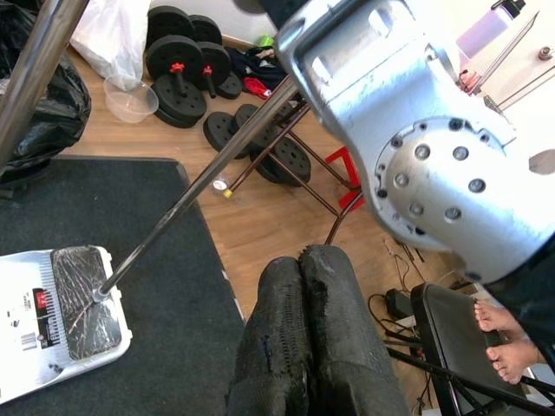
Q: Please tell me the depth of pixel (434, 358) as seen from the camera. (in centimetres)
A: Close to 83.7 cm.
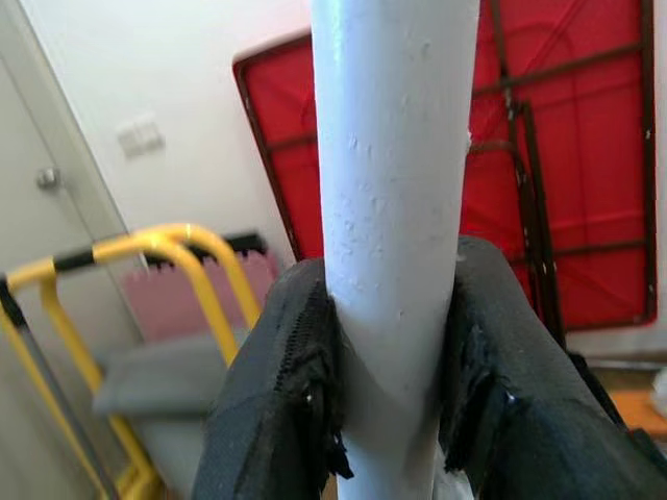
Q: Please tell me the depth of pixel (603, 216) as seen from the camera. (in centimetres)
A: Close to 89.9 cm.
